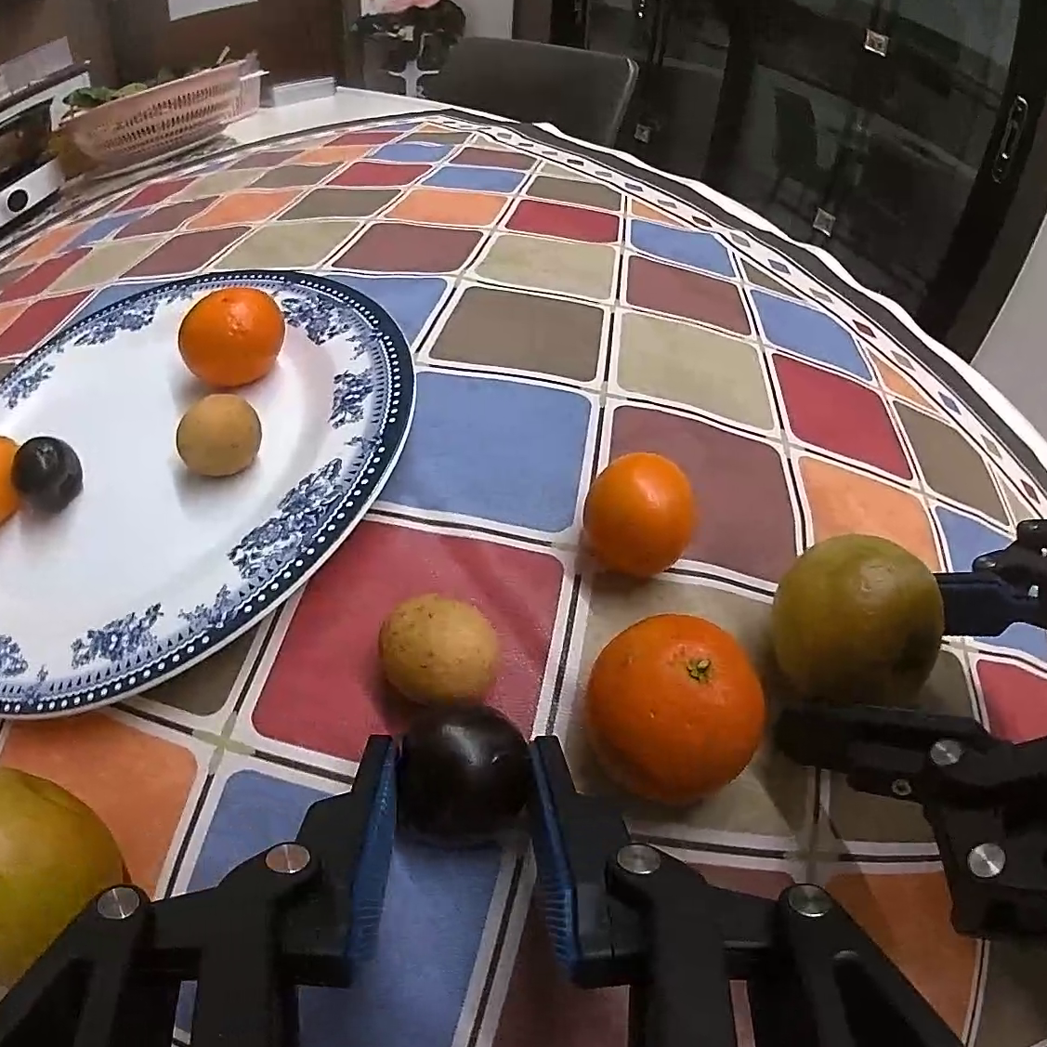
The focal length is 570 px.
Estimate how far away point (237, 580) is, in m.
0.136
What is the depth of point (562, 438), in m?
0.180
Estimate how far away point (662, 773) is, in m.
0.104
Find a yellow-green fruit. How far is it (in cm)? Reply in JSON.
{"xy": [19, 870], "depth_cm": 7.2}
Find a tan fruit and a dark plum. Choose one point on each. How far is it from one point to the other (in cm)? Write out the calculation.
Tan fruit: pixel (438, 648), depth ≈ 11.8 cm
Dark plum: pixel (464, 777), depth ≈ 10.3 cm
Offset across the image ≈ 2.4 cm
Depth offset = 11.8 - 10.3 = 1.5 cm
Distance = √(offset across the image² + depth offset²) = √(2.4² + 1.5²) = 2.8 cm
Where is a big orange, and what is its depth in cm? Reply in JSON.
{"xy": [674, 707], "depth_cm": 10.2}
